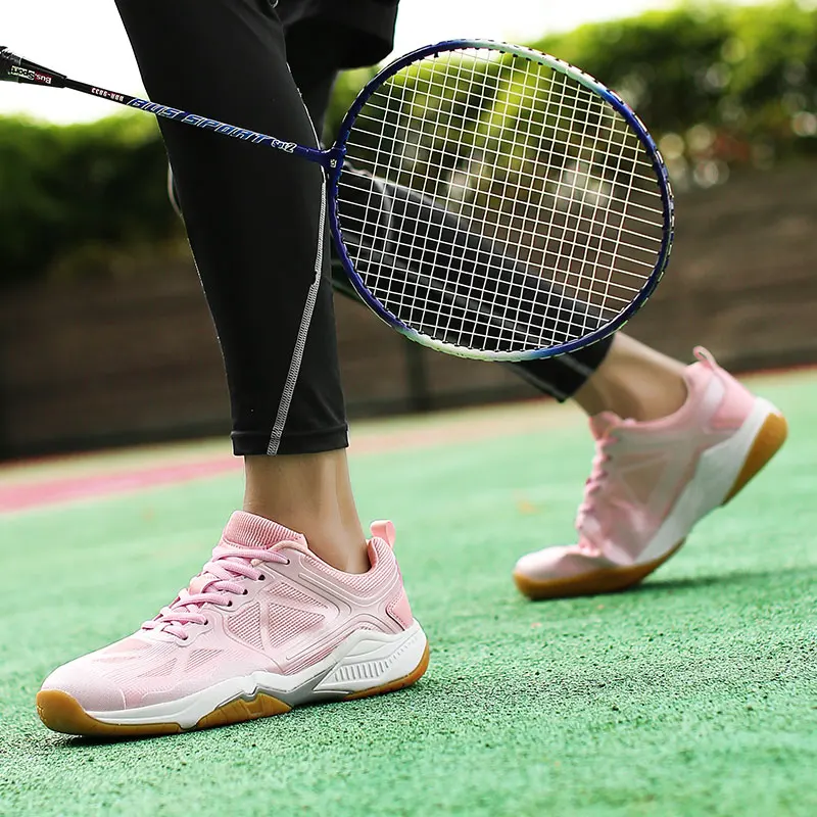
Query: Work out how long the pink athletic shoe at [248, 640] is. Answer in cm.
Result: It's about 26 centimeters long.
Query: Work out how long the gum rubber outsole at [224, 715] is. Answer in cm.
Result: It's about 25 centimeters long.
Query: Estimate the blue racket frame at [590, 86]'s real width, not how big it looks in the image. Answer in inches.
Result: 9 inches wide.
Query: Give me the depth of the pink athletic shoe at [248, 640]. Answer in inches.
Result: Close to 53 inches.
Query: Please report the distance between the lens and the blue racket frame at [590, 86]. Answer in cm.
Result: 144 centimeters from the camera.
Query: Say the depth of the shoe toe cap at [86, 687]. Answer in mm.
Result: That's 1284 millimeters.
